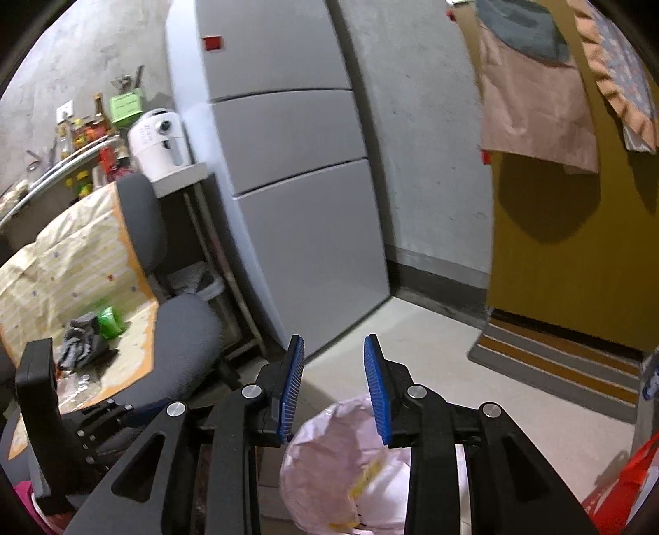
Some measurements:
> Can the camera see the grey refrigerator right now?
yep
> How far is the spot at pixel <364, 281> from where the picture was taken? Tell me briefly.
About 97.3 cm from the camera.
